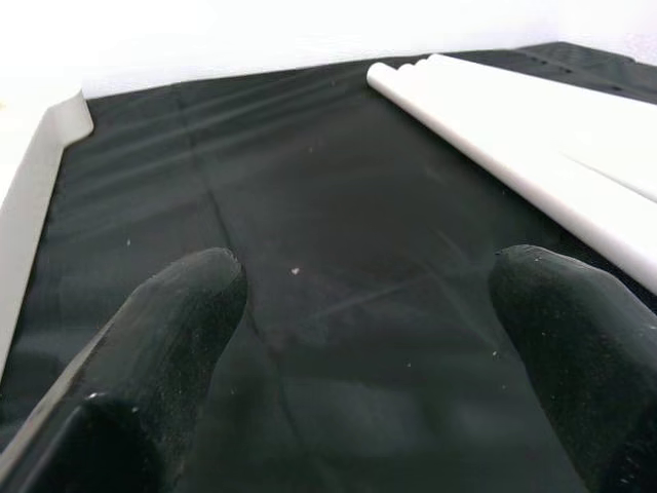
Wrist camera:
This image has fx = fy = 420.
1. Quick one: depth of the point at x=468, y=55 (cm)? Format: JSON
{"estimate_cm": 55}
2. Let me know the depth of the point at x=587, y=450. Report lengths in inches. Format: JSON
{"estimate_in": 3}
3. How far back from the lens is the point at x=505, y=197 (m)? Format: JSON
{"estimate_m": 0.28}
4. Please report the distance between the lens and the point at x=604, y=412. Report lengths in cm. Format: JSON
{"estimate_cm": 6}
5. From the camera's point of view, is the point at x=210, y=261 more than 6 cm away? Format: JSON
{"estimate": true}
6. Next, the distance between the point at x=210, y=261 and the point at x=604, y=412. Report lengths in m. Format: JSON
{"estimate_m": 0.07}
